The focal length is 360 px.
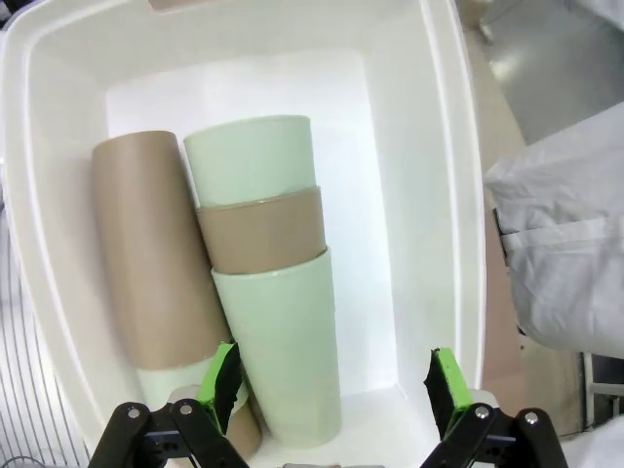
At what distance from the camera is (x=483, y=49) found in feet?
4.718

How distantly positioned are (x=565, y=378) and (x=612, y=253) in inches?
46.28

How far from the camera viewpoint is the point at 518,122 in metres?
1.367

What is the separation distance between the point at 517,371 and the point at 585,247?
0.939 feet

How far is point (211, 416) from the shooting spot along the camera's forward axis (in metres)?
0.098

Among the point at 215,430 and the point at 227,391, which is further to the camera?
the point at 227,391

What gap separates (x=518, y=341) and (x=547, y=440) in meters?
0.396

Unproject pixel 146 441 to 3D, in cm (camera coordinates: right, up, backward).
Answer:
(-4.4, -5.5, -8.2)

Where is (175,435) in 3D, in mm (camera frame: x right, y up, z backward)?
(-36, -54, -86)

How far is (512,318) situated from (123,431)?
452mm

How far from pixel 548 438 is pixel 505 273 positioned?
39.5 centimetres

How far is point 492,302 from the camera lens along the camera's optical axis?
0.405 m

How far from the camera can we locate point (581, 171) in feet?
1.475

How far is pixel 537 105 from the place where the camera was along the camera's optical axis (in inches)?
54.56

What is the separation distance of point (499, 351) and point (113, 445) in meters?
0.443

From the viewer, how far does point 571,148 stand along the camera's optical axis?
451mm

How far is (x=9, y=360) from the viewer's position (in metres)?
0.494

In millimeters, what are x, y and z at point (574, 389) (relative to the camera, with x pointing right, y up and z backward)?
(1227, -661, -1185)

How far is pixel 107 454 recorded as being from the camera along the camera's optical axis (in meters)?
0.072
